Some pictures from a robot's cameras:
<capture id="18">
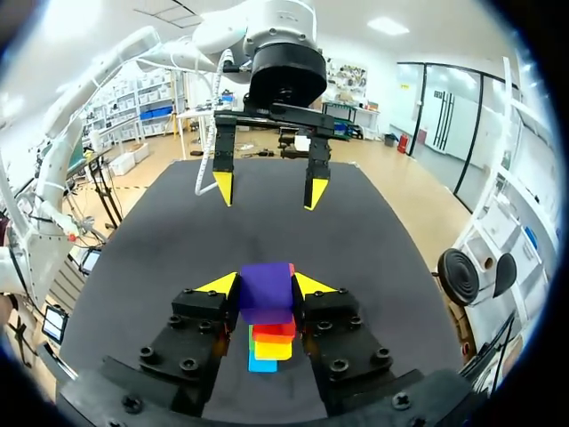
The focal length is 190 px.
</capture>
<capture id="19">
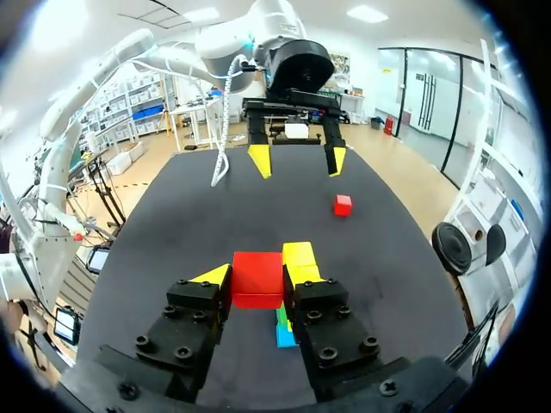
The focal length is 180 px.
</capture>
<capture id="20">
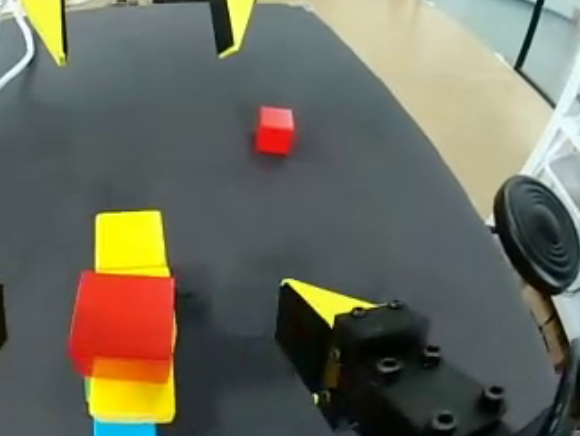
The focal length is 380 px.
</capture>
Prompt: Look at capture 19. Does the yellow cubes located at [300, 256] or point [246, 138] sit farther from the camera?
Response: That would be point [246, 138].

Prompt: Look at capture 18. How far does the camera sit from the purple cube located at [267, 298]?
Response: Looks like 0.09 m.

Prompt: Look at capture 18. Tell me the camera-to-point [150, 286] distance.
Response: Approximately 0.23 m.

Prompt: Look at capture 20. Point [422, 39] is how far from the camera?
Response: About 2.71 m.

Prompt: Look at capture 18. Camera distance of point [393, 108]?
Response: 3.58 m.

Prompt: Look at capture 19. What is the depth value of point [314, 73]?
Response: Point [314, 73] sits about 0.17 m away.

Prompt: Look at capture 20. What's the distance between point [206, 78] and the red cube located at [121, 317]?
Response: Roughly 0.35 m.

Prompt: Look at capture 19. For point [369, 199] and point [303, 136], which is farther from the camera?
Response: It would be point [303, 136].

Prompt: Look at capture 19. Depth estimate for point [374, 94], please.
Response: About 3.49 m from the camera.

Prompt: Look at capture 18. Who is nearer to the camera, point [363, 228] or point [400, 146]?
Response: Point [363, 228] is the nearer one.

